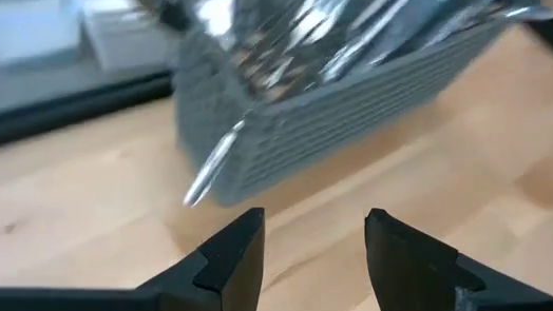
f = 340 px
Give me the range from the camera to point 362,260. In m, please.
~0.286 metres

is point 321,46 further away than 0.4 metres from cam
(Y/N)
N

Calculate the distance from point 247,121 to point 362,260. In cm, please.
~16.9 centimetres

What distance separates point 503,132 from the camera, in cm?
~42.6 centimetres

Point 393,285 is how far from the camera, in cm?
~8.0 centimetres

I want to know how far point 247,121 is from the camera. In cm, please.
~19.1 centimetres

